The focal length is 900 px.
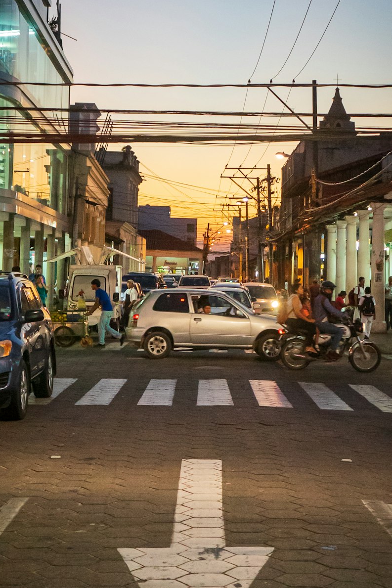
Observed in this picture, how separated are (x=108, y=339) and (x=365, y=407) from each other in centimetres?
1643

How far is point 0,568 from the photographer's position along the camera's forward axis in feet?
18.4

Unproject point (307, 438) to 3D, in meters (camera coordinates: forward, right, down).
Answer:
(10.60, 1.33, 1.72)

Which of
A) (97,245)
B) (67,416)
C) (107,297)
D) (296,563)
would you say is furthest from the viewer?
(97,245)

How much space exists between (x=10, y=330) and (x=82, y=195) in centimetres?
4020

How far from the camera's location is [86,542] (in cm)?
620

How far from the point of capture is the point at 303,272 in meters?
63.2

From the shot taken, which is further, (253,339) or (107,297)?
(107,297)

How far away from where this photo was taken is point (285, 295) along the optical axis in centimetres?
3703

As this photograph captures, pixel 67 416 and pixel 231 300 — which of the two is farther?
pixel 231 300

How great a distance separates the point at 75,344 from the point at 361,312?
9.21 m

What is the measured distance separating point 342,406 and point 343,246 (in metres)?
31.6

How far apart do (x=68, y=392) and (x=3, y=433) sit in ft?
13.5

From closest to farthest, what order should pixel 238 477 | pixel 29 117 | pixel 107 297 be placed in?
1. pixel 238 477
2. pixel 107 297
3. pixel 29 117

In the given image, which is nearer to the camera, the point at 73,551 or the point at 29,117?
the point at 73,551

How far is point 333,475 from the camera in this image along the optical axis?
8.54 meters

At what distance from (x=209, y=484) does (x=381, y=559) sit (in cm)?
245

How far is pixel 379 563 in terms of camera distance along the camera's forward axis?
577 cm

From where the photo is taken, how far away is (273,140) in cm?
2379

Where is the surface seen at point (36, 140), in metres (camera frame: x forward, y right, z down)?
(23.80, -4.19, -4.03)

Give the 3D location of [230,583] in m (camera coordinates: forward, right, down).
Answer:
(5.29, 0.20, 1.73)

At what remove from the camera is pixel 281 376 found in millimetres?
17733

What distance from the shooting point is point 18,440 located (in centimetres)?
1042
